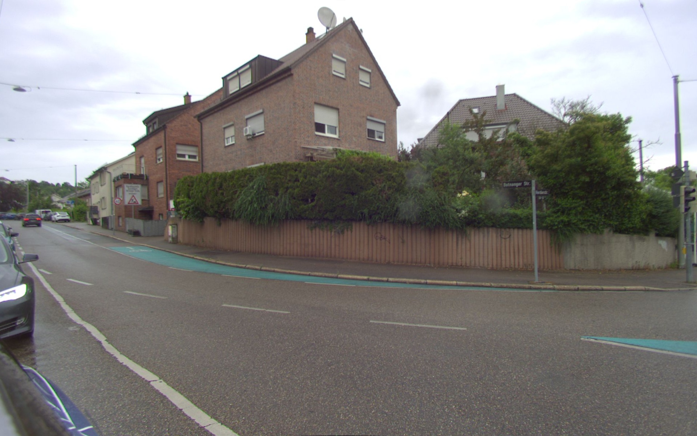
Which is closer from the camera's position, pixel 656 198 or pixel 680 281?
pixel 680 281

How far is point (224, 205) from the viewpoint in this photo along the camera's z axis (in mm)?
17204

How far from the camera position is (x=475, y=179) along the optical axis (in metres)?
22.2

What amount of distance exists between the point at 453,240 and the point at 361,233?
3.61 m

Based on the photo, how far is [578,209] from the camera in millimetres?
13892

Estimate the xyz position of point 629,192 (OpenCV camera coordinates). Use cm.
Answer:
(1165, -98, 1474)

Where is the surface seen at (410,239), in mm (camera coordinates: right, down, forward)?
(2692, 881, 14422)

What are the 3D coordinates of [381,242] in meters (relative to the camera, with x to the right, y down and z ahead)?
(1.55, 1.02, 14.60)

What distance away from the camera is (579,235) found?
14.4 meters

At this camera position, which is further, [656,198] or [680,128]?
[680,128]

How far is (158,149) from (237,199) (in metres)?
19.2

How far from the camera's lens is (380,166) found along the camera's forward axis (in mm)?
14252

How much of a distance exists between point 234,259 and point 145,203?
898 inches

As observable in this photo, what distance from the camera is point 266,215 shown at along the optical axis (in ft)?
51.4

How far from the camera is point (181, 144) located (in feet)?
98.6

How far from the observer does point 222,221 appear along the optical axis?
18.2 meters

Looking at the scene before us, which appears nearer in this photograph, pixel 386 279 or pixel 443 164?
pixel 386 279

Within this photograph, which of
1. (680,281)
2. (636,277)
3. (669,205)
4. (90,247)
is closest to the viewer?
(680,281)

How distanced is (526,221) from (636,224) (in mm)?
5043

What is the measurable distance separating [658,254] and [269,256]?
17.3 metres

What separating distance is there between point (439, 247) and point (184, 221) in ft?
49.2

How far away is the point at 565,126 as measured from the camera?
1434 centimetres

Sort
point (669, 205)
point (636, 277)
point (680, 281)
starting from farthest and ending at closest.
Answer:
point (669, 205) → point (636, 277) → point (680, 281)
